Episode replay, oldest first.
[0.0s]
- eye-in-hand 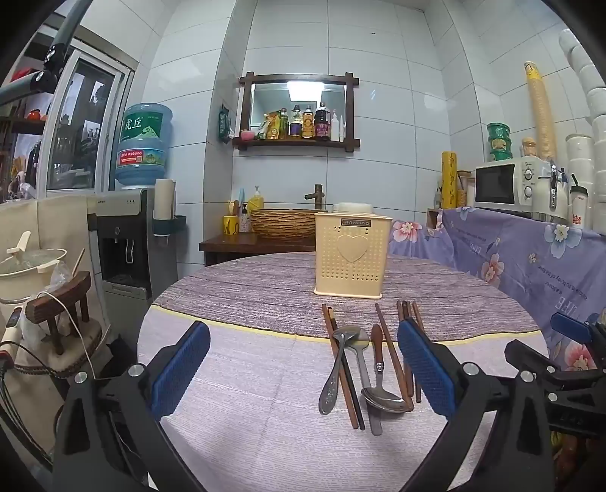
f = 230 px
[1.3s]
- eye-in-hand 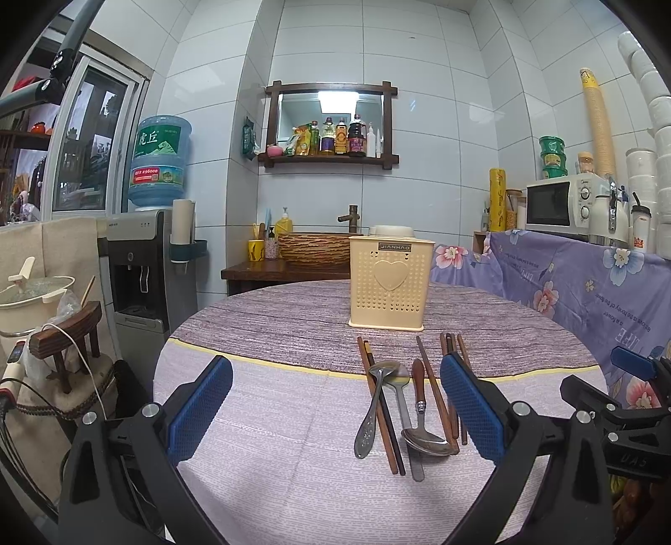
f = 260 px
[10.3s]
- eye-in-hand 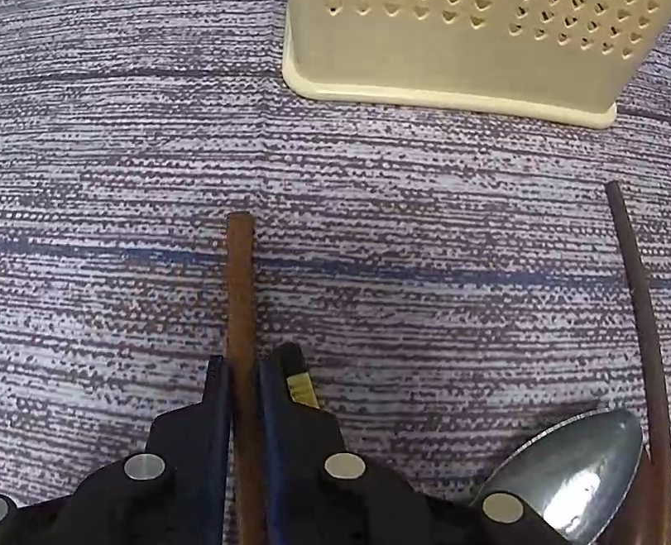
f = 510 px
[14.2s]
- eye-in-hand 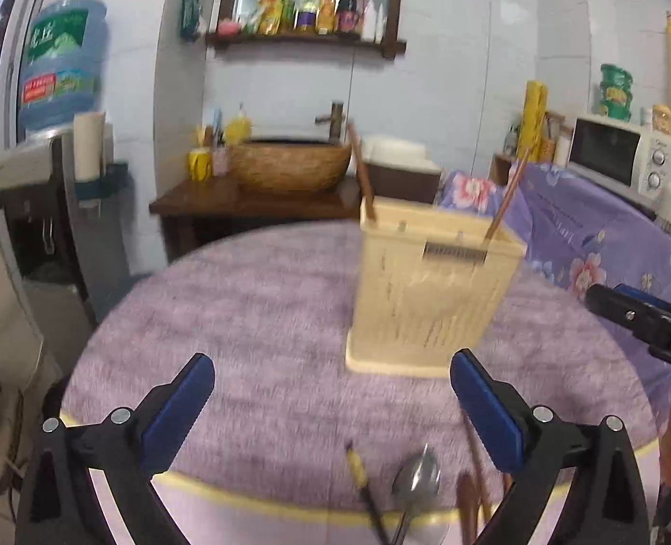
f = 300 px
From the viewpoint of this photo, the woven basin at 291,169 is seventy-three centimetres away.
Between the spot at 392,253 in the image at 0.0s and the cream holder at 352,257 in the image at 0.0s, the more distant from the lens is the spot at 392,253 in the image at 0.0s.
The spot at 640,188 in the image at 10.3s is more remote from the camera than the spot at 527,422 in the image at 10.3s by four centimetres.
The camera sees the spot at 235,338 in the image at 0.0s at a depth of twenty-eight centimetres.
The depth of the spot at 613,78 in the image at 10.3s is fifteen centimetres.
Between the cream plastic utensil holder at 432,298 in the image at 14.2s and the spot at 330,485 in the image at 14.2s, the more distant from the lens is the cream plastic utensil holder at 432,298 in the image at 14.2s.
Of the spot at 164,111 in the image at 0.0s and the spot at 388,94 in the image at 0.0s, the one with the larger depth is the spot at 388,94 in the image at 0.0s.
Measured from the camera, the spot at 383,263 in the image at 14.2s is twenty-two centimetres away.
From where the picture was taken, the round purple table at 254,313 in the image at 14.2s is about thirty-five centimetres away.
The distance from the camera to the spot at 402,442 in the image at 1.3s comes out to eighteen centimetres.
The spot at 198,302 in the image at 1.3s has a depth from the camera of one hundred seven centimetres.
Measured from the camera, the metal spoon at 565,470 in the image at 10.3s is ten centimetres away.
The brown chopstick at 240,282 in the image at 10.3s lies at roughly thirteen centimetres from the camera.
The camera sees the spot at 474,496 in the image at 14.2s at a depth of sixteen centimetres.
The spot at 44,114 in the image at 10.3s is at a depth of sixteen centimetres.
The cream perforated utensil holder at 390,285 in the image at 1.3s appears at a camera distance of forty-one centimetres.
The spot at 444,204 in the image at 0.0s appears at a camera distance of one hundred eighteen centimetres.
